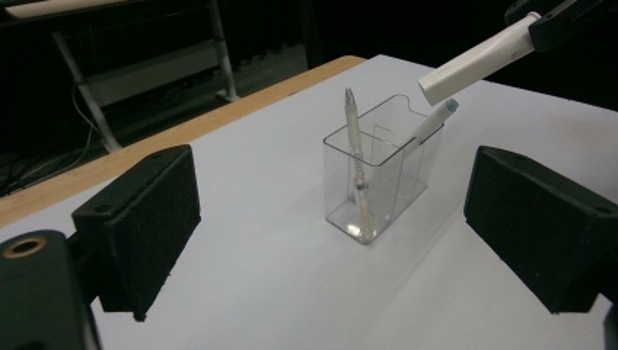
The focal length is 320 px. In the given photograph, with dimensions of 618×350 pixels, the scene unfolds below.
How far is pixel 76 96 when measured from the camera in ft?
5.186

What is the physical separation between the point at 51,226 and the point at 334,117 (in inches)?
16.12

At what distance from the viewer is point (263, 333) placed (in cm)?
25.8

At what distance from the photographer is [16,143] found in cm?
155.0

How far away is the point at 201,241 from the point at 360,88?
1.379ft

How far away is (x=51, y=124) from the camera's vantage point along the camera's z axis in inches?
62.31

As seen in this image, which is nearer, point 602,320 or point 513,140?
point 602,320

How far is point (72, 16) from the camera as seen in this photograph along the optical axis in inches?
36.25

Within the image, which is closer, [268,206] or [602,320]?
[602,320]

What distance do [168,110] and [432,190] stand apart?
2026 mm

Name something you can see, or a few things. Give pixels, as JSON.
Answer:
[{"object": "slim pen", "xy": [356, 156]}]

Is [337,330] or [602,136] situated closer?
[337,330]

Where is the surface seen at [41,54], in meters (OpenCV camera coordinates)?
(-1.212, -0.546, 1.422)

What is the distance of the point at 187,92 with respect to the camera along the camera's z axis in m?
2.247

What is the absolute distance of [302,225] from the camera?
0.346m

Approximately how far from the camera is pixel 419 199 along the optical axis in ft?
1.208

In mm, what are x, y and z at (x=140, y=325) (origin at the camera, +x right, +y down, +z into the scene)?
(-143, 128, 267)

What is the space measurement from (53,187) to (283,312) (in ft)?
1.309
